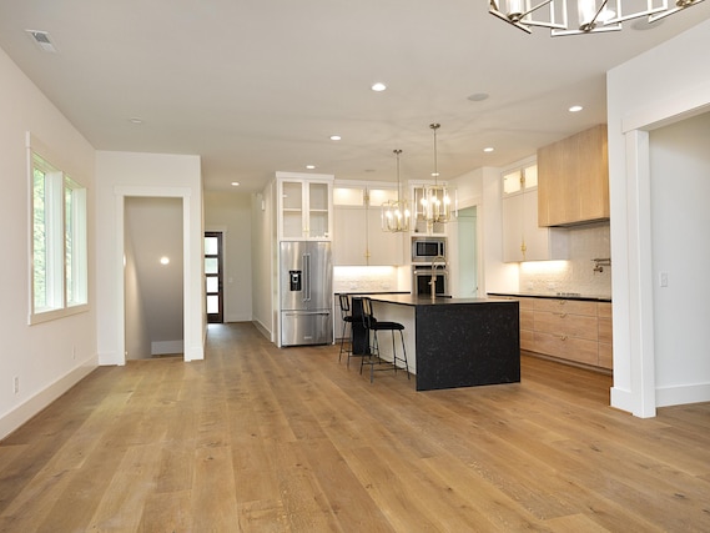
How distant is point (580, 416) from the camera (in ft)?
12.3

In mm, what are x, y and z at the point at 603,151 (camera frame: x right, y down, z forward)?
(2749, -1272, 5292)

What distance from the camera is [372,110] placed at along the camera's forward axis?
478 centimetres

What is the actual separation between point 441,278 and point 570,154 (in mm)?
3146

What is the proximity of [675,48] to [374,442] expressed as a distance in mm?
3579

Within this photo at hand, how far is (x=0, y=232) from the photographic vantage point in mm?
3439

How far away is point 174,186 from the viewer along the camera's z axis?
636 centimetres

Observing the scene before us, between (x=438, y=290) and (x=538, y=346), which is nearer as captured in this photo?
(x=538, y=346)

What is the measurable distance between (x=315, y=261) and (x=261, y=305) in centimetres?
266

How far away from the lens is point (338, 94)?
4350 millimetres

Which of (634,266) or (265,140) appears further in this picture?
(265,140)

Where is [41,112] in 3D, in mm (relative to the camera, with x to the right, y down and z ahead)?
(-2817, -1380, 4247)

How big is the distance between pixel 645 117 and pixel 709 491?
8.65ft

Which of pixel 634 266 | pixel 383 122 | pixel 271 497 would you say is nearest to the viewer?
pixel 271 497

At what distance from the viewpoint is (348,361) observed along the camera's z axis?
6234 mm

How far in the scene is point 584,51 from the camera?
3.65 metres

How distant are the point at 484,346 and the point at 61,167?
463cm

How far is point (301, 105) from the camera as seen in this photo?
4.61m

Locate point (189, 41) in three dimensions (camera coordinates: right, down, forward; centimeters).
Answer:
(-117, -158, 334)

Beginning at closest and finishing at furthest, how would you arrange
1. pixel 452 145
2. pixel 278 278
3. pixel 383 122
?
pixel 383 122 < pixel 452 145 < pixel 278 278

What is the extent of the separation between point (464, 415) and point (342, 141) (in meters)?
3.54

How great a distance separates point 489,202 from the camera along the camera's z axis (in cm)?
730
